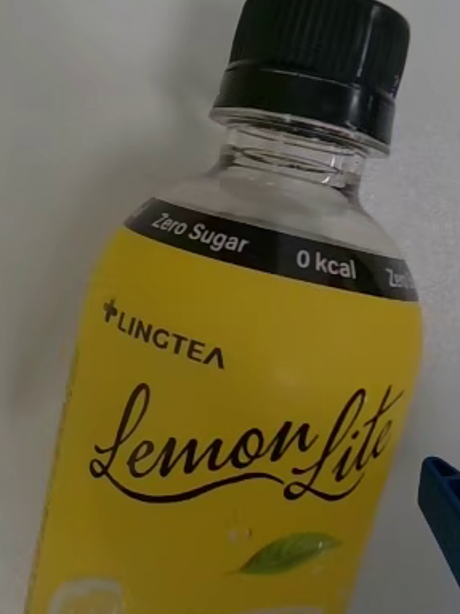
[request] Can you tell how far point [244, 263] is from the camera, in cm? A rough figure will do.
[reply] 9
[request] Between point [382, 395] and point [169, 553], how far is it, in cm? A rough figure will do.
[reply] 4
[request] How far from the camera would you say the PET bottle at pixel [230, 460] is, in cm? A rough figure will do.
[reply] 9
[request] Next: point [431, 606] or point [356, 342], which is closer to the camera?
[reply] point [356, 342]
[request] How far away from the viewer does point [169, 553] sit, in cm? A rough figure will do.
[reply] 10
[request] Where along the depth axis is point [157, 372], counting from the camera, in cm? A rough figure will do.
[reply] 9
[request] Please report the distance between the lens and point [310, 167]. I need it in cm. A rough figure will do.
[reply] 11
